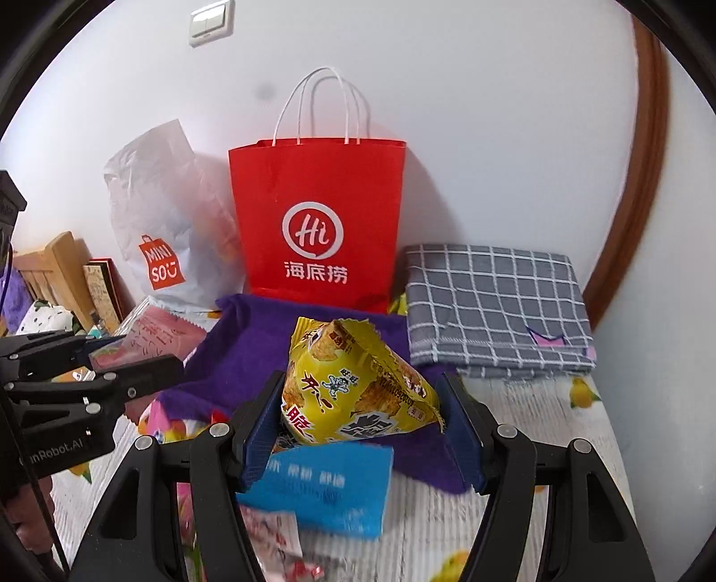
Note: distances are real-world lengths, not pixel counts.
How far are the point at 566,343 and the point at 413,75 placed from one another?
0.476 metres

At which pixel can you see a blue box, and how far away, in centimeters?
(322,488), 19.0 centimeters

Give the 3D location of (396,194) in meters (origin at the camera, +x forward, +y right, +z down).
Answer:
(0.313, 0.040, -0.132)

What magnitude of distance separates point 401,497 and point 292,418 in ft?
0.740

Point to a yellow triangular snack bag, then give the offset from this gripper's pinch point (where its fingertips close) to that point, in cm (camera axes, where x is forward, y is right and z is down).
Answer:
(353, 390), offset (-4.7, -0.4, -1.0)

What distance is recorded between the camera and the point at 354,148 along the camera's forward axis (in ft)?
0.922

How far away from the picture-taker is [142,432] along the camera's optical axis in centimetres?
24.2

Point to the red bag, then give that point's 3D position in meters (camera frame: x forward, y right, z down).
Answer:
(317, 224), at (0.343, -0.059, -0.103)

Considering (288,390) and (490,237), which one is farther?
(490,237)

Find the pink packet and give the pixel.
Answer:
(152, 340)

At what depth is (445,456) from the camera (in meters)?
0.242

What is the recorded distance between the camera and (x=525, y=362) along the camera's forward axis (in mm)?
329

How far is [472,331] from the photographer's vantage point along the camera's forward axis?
1.176 ft

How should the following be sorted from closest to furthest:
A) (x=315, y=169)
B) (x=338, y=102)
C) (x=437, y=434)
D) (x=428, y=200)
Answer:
1. (x=437, y=434)
2. (x=315, y=169)
3. (x=338, y=102)
4. (x=428, y=200)

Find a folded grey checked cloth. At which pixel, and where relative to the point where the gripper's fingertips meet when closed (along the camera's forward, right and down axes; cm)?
(492, 305), offset (27.2, 20.2, -3.5)

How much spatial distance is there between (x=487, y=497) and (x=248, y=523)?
0.241m

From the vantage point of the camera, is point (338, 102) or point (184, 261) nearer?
point (338, 102)

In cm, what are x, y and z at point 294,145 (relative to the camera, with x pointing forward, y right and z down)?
(28.1, -8.2, -18.8)

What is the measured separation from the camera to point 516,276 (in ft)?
1.412

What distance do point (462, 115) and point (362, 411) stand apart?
42.6 cm

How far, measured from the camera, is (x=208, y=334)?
1.147 feet

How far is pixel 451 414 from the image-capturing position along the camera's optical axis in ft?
0.287
